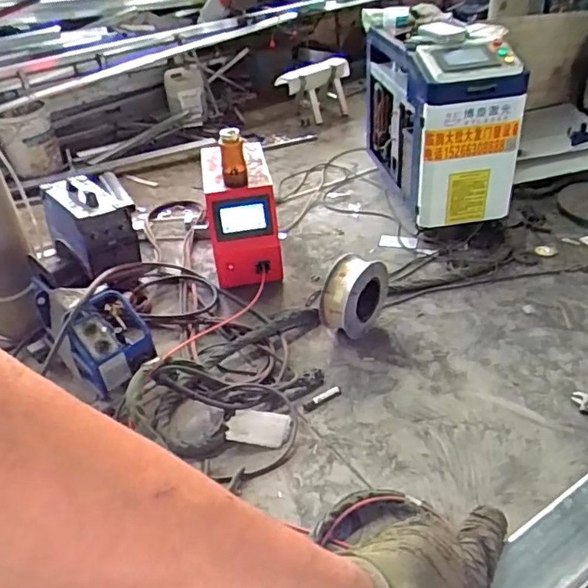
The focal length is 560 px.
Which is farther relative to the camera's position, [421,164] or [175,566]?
[421,164]

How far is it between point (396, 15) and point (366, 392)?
1.673 m

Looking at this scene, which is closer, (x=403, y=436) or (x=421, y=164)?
(x=403, y=436)

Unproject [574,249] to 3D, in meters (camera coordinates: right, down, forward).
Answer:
(1.061, -0.167, 2.128)

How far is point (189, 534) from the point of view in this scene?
0.247 m

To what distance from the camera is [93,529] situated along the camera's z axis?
21.2cm

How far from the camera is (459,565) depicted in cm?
34.3

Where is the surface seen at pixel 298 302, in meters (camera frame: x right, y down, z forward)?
(0.018, 0.032, 2.046)

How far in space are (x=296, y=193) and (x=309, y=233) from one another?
42.2cm

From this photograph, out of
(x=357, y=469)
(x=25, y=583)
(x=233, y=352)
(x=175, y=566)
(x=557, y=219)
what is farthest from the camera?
(x=557, y=219)

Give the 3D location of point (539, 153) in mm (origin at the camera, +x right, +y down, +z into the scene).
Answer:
(1114, -638, 2548)

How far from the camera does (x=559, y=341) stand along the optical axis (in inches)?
68.54

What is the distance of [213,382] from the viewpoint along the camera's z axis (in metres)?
1.650

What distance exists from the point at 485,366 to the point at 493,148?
83.5 cm

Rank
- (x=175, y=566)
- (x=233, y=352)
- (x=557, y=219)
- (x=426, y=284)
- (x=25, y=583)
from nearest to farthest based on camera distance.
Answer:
(x=25, y=583) → (x=175, y=566) → (x=233, y=352) → (x=426, y=284) → (x=557, y=219)

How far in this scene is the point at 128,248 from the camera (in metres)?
2.144

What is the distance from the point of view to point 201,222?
2542 mm

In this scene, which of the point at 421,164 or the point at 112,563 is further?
the point at 421,164

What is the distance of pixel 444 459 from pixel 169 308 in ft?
3.537

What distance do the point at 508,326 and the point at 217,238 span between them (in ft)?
3.419

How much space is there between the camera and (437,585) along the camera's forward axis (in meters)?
0.332

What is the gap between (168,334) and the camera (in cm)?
195.0

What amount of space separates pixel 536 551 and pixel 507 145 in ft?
6.301
